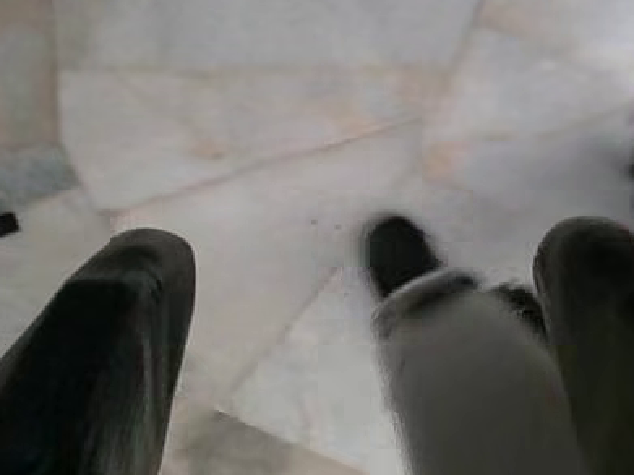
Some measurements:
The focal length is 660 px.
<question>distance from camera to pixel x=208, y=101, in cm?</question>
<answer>The camera is 65.5cm from pixel x=208, y=101.</answer>
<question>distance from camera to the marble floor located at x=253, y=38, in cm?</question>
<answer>The camera is 63.7cm from the marble floor located at x=253, y=38.</answer>
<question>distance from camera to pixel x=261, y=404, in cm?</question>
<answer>The camera is 71.2cm from pixel x=261, y=404.</answer>
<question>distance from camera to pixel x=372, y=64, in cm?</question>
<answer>The camera is 62.7cm from pixel x=372, y=64.</answer>
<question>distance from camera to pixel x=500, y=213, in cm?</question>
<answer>The camera is 64.0cm from pixel x=500, y=213.</answer>
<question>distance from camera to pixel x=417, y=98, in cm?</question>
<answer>The camera is 62.8cm from pixel x=417, y=98.</answer>
